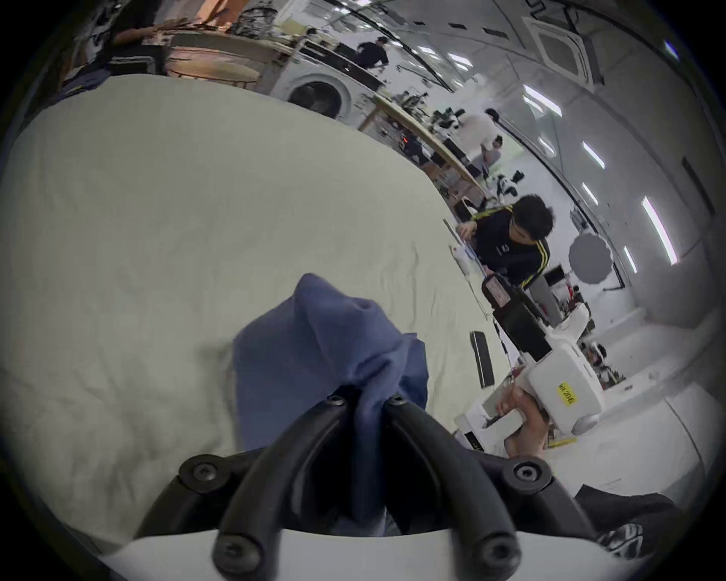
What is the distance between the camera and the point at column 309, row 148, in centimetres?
Somewhere near 49.4 cm.
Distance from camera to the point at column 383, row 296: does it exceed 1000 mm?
No
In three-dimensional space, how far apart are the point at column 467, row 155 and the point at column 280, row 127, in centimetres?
I'd say 293.8 cm.
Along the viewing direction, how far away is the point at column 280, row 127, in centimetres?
Somewhere near 47.1 cm.
